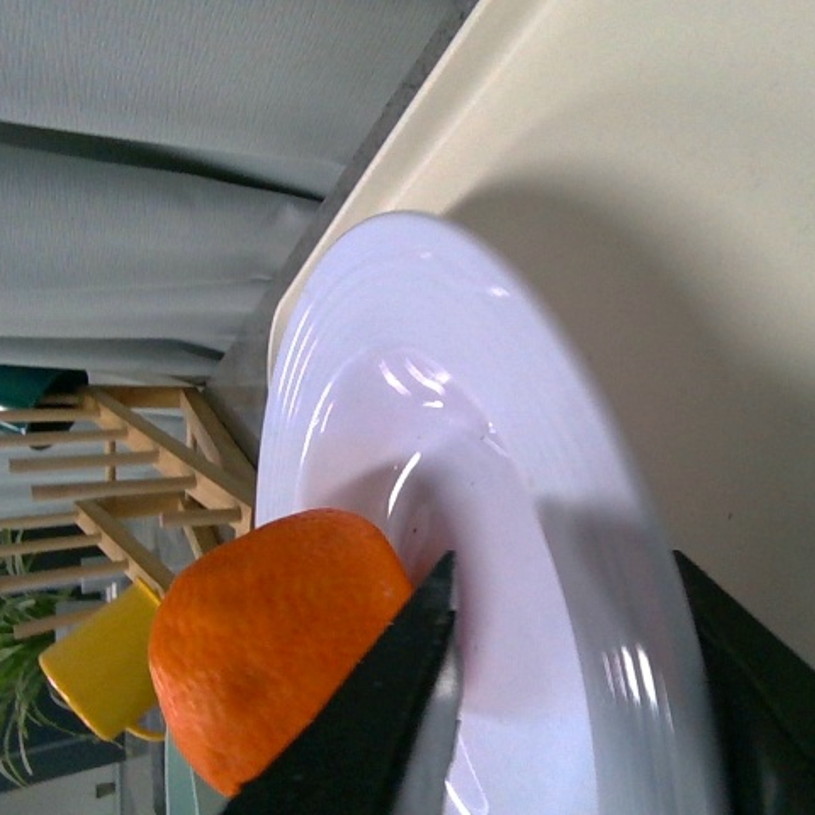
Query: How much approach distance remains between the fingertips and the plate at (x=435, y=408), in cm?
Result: Estimated 8 cm.
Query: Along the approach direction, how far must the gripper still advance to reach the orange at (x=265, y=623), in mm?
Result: It's 33 mm.
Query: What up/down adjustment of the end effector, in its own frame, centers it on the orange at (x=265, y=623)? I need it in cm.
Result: It's 5 cm down.
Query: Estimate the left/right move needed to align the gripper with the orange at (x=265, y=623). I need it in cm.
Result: 6 cm to the left, more or less.
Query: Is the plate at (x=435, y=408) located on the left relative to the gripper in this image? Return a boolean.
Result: true
